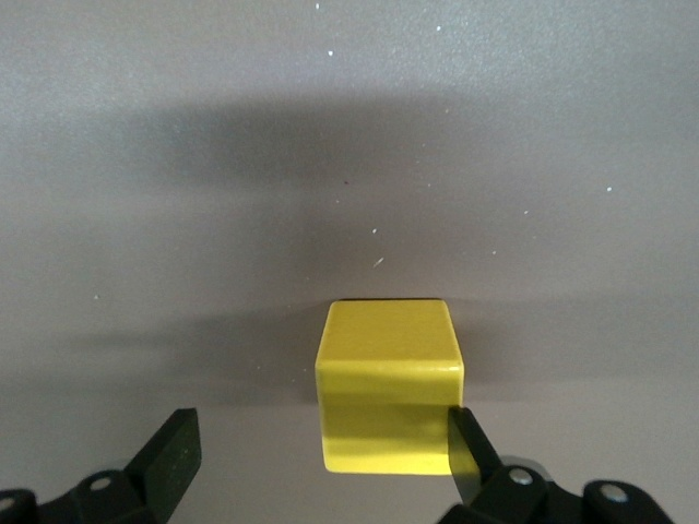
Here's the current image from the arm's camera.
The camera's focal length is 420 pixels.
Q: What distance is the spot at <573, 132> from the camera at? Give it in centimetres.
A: Roughly 15.8 centimetres from the viewpoint.
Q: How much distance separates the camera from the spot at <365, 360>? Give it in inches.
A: 5.9 inches or so.
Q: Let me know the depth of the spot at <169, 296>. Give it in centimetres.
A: Looks like 19.9 centimetres.
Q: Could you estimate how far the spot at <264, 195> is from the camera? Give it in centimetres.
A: 17.8 centimetres or so.
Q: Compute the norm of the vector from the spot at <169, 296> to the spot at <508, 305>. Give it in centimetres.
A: approx 15.6 centimetres
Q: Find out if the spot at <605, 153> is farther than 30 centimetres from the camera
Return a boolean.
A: false
